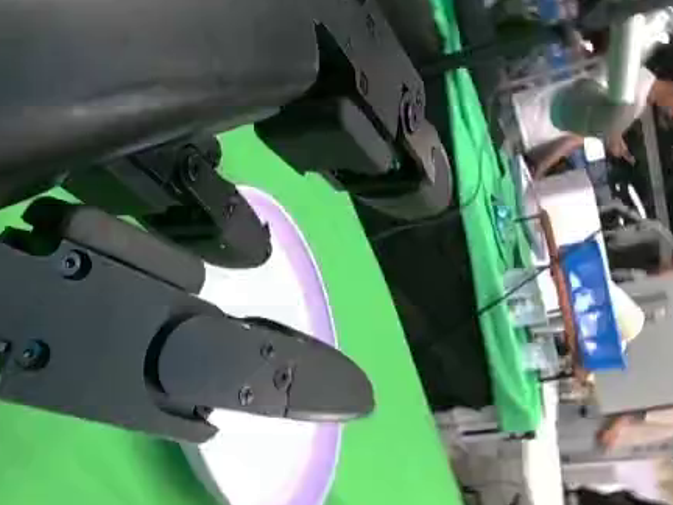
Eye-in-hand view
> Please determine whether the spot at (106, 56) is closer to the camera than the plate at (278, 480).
Yes
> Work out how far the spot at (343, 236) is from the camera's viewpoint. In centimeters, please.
58.7 cm
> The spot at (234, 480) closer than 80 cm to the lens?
Yes
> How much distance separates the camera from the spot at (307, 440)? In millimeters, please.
406 mm
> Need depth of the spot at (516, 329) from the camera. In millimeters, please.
1080 mm
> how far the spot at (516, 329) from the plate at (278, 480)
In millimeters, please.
798 mm
